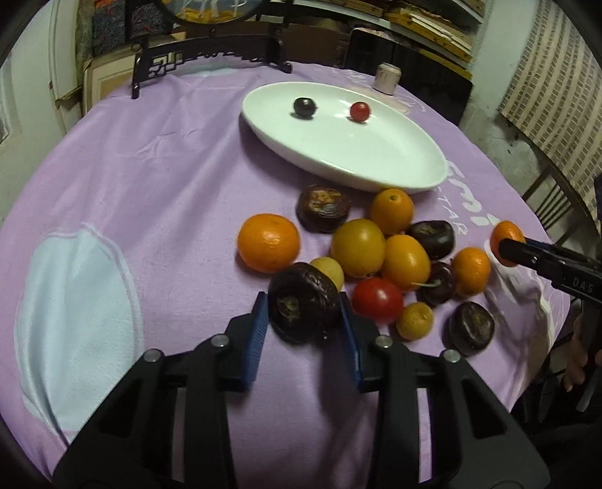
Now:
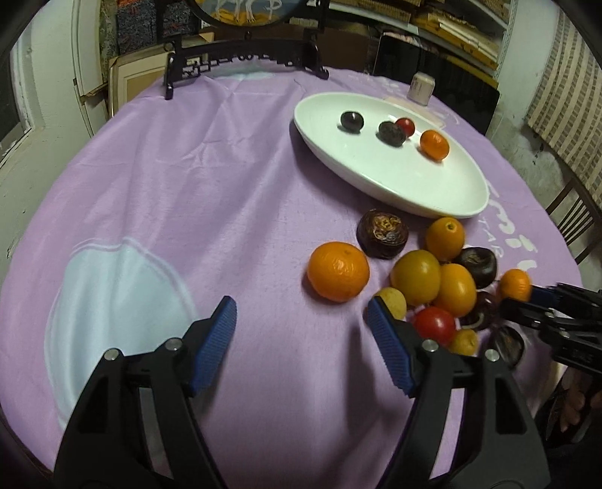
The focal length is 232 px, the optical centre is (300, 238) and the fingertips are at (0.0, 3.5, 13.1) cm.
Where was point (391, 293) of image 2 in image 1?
[324, 261]
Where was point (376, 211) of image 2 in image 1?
[315, 186]
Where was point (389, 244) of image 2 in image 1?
[327, 217]
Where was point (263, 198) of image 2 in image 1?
[205, 180]
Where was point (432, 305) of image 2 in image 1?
[376, 276]
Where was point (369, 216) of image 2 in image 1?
[307, 191]
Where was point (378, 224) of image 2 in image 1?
[315, 197]
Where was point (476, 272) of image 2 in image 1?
[430, 241]
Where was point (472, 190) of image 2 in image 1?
[427, 166]
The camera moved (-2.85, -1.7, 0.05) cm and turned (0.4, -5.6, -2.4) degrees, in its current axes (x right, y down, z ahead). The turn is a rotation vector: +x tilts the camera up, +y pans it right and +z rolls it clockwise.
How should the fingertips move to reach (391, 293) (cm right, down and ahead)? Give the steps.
Match in image 1: (324, 261)
Lens distortion: too large to triangulate
Estimated depth ≈ 12.9 cm
Right of the camera ≈ 5.5 cm
Down from the camera ≈ 3.3 cm
Offset = (right, down, depth) - fingertips = (5.5, 3.3, 12.9) - (0.0, 3.5, 13.1) = (5.5, -0.2, -0.2) cm
Is that point where the fingertips would close? no
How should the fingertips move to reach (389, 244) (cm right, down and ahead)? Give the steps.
Match in image 1: (327, 217)
Lens distortion: too large to triangulate
Estimated depth ≈ 15.7 cm
Right of the camera ≈ 6.3 cm
Down from the camera ≈ 0.4 cm
Offset = (right, down, depth) - fingertips = (6.3, 0.4, 15.7) - (0.0, 3.5, 13.1) = (6.3, -3.1, 2.6) cm
Is that point where the fingertips would close? no
